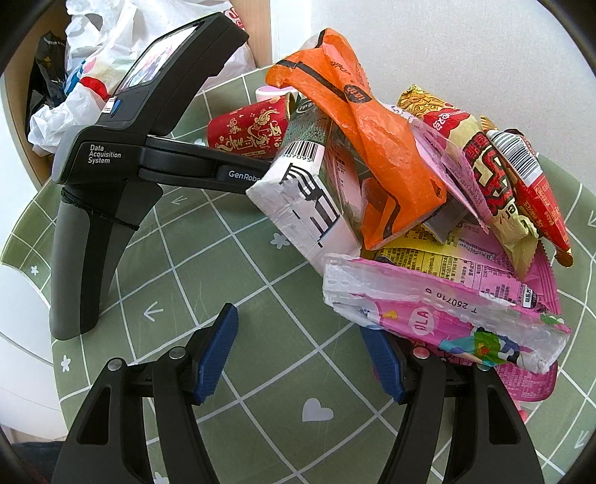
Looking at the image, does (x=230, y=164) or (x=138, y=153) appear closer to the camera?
(x=138, y=153)

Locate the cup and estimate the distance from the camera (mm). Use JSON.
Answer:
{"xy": [249, 130], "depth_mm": 169}

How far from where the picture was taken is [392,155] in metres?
0.068

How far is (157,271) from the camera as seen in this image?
143 mm

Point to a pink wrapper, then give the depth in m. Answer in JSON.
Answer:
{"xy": [440, 317], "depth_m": 0.070}

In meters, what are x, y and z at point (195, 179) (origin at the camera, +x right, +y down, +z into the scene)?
(-0.046, -0.032, 0.093)

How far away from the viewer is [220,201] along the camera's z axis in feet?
0.608

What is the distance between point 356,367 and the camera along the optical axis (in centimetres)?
10.7

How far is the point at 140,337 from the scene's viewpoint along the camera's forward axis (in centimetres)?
11.3

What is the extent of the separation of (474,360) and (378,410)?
0.055m

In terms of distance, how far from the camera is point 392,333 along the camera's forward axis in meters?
0.086

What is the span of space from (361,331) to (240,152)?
16.8 cm

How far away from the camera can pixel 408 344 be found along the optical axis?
80 millimetres

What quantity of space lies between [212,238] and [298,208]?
10.8 cm

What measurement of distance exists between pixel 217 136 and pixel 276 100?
2.40 inches

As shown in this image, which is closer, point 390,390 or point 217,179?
point 390,390

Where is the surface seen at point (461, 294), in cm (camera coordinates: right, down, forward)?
(5.4, 1.5, 6.2)

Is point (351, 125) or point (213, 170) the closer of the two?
point (351, 125)

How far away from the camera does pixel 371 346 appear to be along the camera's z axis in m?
0.095
